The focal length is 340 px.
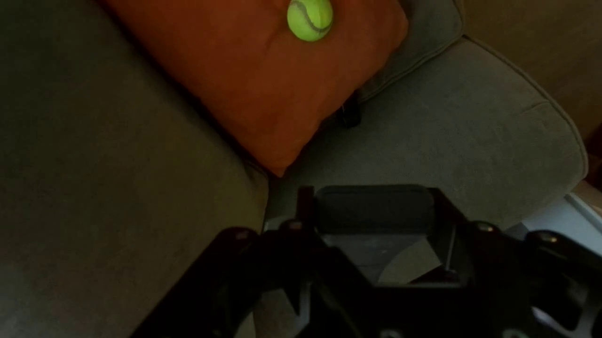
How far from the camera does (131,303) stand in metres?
0.37

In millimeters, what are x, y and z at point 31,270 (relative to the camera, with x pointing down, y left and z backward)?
(86, 234, -297)

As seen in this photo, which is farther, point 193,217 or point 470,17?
point 470,17

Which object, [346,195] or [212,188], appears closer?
[346,195]

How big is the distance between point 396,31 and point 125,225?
49.6cm

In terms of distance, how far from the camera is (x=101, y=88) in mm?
418

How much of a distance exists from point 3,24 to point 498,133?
68.2 cm

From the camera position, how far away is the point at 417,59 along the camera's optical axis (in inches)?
27.98

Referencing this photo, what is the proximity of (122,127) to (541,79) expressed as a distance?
4.780 feet

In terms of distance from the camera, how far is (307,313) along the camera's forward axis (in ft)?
0.34

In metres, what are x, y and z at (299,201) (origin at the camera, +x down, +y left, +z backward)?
(0.013, 0.002, -0.147)

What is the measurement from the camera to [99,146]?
387mm

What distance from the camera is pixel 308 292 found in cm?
10.3

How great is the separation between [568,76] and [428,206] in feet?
5.16

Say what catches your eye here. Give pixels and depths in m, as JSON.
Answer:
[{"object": "remote", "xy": [375, 206], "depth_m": 0.145}]

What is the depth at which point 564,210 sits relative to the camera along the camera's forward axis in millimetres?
698

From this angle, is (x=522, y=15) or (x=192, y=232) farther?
(x=522, y=15)

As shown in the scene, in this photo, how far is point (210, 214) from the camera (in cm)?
51.7
